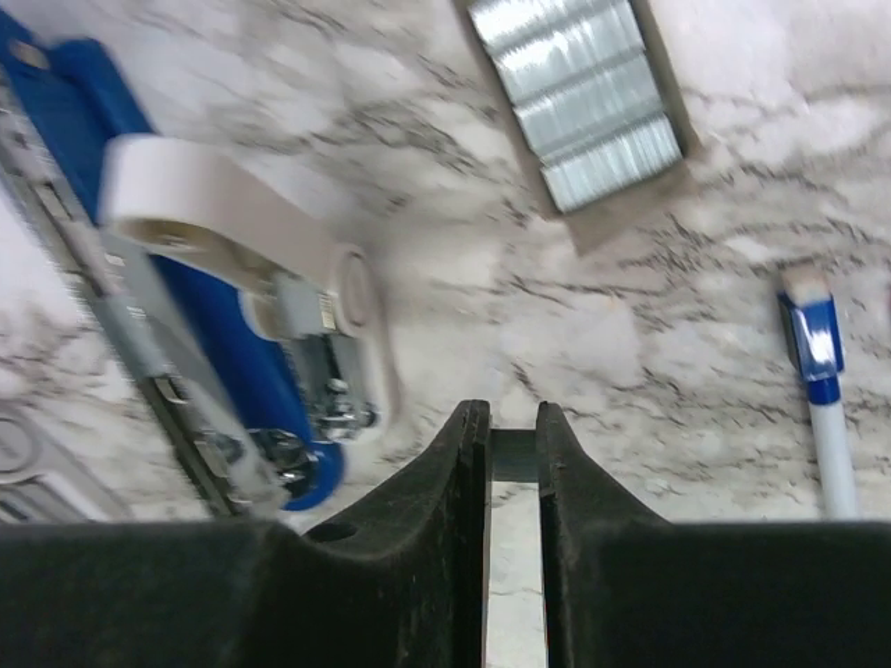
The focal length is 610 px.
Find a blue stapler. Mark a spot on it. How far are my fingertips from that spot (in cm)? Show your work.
Where the fingertips would meet: pixel (515, 414), depth: about 14.9 cm
Blue stapler: pixel (269, 388), depth: about 18.8 cm
Forward = object depth - fingertip depth = 18.8 - 14.9 = 3.9 cm
Right of the fingertips: about -7.8 cm
Down from the fingertips: about -0.3 cm
Total distance = sqrt(forward^2 + right^2 + down^2) = sqrt(3.9^2 + (-7.8)^2 + (-0.3)^2) = 8.7 cm
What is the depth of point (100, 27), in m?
0.16
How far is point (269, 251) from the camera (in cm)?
12.7
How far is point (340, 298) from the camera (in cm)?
15.7
